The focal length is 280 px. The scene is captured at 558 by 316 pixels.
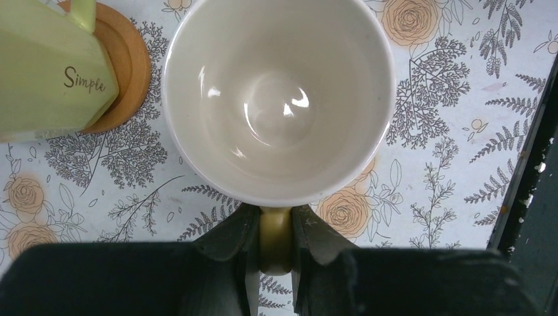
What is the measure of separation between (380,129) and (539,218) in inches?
7.70

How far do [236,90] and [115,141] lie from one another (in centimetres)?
12.6

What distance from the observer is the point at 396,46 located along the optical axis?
19.9 centimetres

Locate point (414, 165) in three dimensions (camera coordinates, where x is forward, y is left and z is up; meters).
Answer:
(0.207, -0.099, -0.003)

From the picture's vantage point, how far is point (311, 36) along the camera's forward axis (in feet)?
0.39

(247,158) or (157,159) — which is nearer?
(247,158)

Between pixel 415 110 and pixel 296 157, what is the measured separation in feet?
0.39

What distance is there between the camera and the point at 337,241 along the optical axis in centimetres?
8.0

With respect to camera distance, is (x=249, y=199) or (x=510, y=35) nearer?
(x=249, y=199)

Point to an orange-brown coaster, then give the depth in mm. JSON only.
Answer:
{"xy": [128, 66], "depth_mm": 195}

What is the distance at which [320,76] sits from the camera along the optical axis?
0.426ft

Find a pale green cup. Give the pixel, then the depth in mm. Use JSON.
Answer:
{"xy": [52, 79], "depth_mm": 128}

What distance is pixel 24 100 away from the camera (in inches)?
4.68

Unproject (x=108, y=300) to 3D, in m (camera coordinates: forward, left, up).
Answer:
(0.030, 0.018, -0.015)

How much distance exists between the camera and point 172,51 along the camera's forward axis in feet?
0.33

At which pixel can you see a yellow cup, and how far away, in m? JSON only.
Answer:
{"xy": [276, 99], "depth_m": 0.142}

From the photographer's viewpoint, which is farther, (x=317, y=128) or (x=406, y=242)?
(x=406, y=242)

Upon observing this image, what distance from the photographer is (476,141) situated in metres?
0.20

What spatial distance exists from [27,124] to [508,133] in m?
0.29

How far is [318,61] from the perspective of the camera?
0.12 metres
